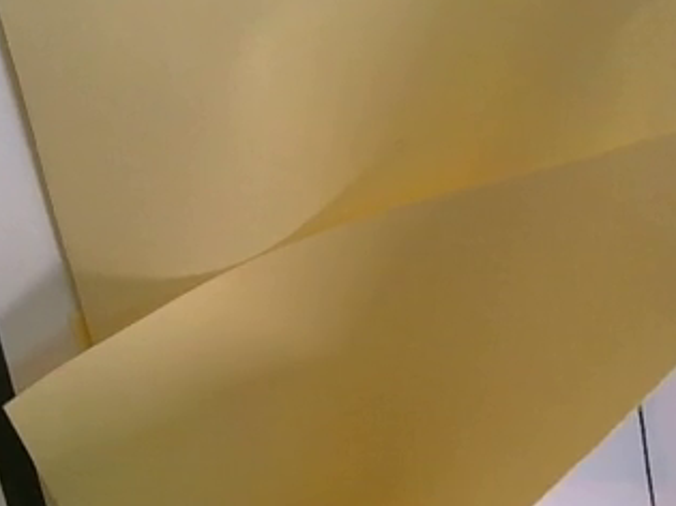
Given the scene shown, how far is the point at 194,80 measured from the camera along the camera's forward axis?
84 mm

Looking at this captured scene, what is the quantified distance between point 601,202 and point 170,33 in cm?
4.6

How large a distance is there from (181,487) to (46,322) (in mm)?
21

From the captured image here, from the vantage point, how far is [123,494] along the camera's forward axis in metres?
0.084

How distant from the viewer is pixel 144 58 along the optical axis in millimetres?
83

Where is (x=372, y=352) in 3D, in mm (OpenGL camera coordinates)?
(4, -11, -89)

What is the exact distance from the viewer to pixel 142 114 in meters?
0.083

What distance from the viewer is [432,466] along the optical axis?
0.304 feet

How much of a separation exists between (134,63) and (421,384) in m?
0.044

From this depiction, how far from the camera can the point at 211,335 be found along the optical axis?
0.085 metres

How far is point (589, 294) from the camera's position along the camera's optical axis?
3.48 inches

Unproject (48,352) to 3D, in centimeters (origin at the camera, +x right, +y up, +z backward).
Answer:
(-2.9, -1.0, -8.5)

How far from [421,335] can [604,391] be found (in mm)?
21

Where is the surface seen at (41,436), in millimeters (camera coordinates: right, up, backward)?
(-29, -18, -82)

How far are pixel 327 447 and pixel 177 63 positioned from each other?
42 mm

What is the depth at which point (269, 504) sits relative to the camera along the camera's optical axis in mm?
89

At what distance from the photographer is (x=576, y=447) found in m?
0.091
